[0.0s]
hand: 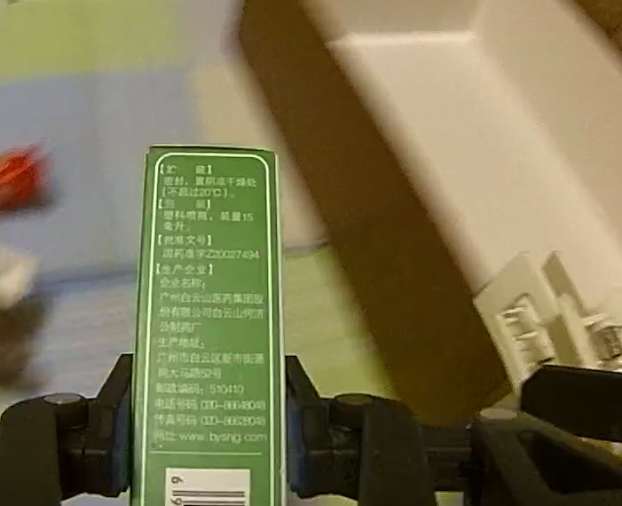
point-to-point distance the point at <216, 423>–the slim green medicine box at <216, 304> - 24 millimeters
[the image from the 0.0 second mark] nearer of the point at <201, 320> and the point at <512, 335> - the point at <201, 320>
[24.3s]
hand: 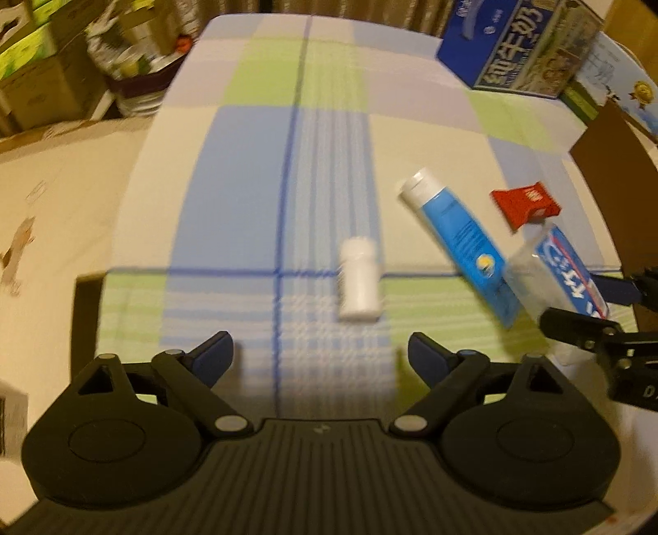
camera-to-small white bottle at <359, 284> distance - 179 millimeters
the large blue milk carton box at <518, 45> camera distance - 272 millimeters
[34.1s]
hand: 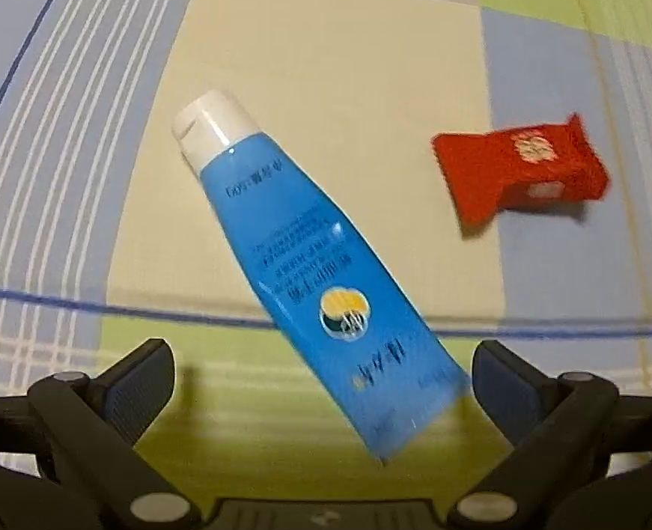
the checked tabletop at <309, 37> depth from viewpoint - 238 millimeters
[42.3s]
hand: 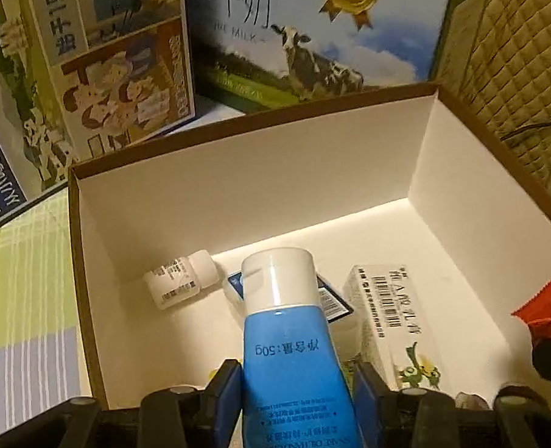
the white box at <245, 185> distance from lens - 290 millimeters
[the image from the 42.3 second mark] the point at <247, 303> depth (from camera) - 159 millimeters
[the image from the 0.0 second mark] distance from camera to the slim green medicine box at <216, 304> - 132 millimeters
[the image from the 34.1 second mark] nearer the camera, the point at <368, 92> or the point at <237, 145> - the point at <237, 145>
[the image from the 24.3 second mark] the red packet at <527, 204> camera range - 230 millimeters
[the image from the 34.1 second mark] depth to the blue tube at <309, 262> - 190 millimeters
